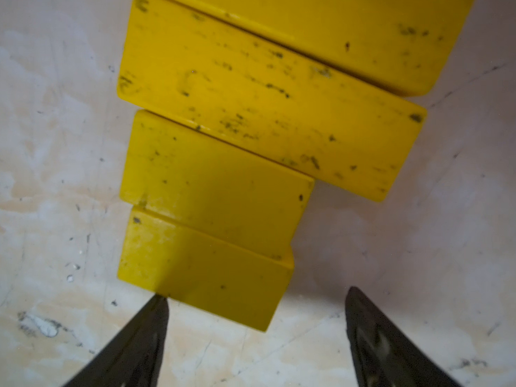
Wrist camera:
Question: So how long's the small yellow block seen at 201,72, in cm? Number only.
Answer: 9.0

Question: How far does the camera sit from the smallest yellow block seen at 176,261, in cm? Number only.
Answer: 8.5

